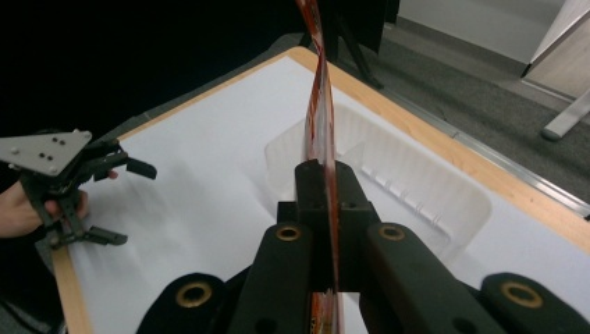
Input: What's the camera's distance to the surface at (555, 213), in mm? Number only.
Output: 406
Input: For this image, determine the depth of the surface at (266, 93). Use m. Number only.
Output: 0.58
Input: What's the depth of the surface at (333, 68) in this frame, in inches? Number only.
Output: 25
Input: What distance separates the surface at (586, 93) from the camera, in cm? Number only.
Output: 134
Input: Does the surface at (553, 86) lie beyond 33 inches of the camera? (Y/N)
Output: Y
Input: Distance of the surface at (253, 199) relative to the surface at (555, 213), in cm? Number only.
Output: 41
